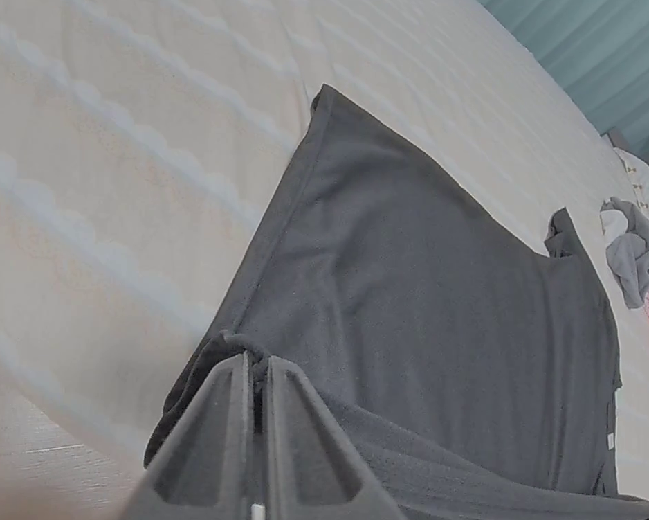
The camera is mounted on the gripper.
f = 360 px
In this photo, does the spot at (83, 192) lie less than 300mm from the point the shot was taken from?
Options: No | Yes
Yes
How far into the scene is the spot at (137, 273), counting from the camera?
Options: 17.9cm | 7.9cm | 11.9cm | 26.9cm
17.9cm
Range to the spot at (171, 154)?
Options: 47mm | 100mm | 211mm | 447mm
211mm
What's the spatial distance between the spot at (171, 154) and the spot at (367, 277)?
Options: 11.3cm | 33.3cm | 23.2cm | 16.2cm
16.2cm
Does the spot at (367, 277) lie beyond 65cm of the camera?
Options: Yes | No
No
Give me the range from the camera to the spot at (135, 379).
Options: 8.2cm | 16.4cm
16.4cm
